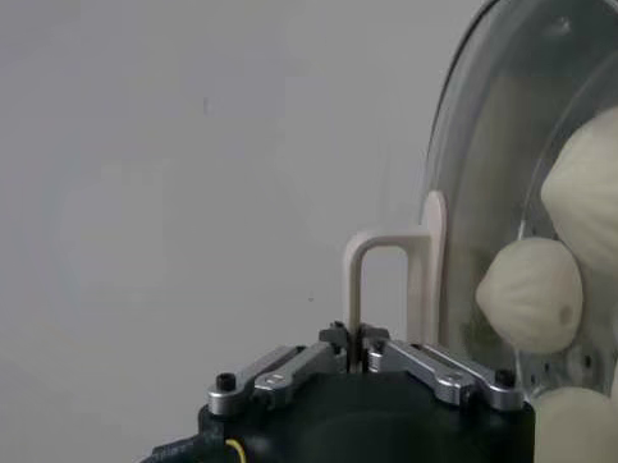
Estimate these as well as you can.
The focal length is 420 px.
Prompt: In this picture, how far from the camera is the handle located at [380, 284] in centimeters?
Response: roughly 51 cm

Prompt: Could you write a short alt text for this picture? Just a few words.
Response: Gripper at a clear container's white handle

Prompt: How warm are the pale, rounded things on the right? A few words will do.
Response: Can't tell temperature from a photo

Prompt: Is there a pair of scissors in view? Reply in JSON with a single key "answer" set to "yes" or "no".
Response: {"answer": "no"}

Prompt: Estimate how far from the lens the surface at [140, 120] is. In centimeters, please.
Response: roughly 52 cm

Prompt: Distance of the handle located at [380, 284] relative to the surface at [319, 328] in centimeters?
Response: roughly 9 cm

